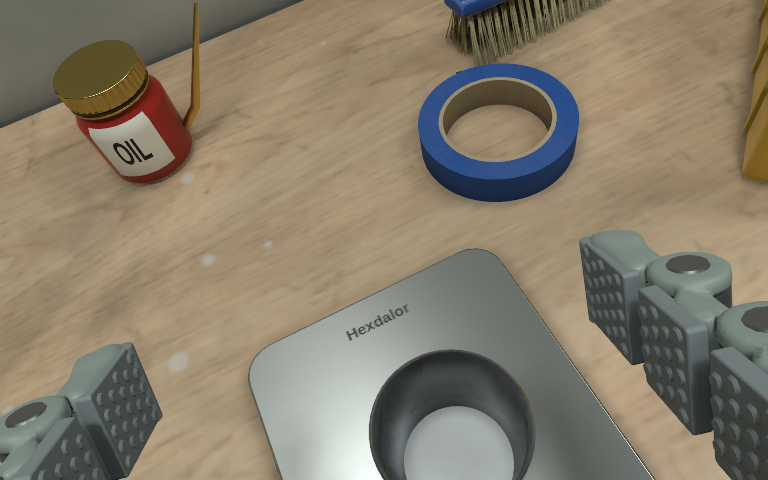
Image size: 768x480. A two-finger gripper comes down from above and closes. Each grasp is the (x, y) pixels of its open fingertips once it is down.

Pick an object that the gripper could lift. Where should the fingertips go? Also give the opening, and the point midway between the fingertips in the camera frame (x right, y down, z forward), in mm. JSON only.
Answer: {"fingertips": [[531, 135], [592, 132]], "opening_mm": 42, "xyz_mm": [128, -76, 435]}

